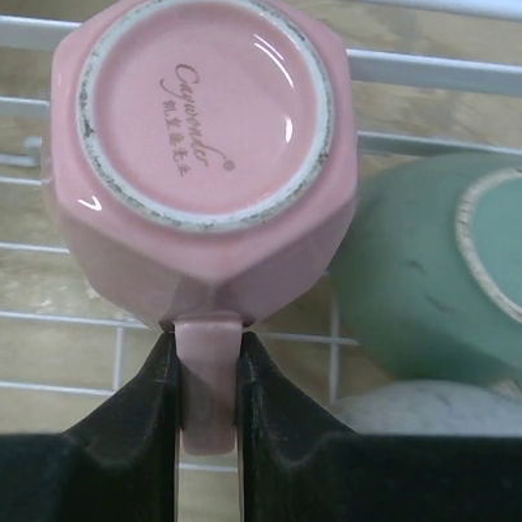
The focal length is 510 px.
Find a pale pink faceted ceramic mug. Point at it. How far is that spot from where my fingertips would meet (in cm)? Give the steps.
Where the fingertips would meet: at (210, 343), depth ≈ 15.0 cm
Pale pink faceted ceramic mug: at (199, 161), depth ≈ 9.4 cm
Forward = object depth - fingertip depth = 9.4 - 15.0 = -5.6 cm
Right of the fingertips ≈ -0.2 cm
Down from the fingertips ≈ -3.9 cm
Distance = √(forward² + right² + down²) = √((-5.6)² + (-0.2)² + (-3.9)²) = 6.8 cm
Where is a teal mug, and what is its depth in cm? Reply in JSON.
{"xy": [469, 268], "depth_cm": 14.6}
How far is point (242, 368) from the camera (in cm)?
11.6
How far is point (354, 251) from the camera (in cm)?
18.4
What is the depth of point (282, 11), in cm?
9.6
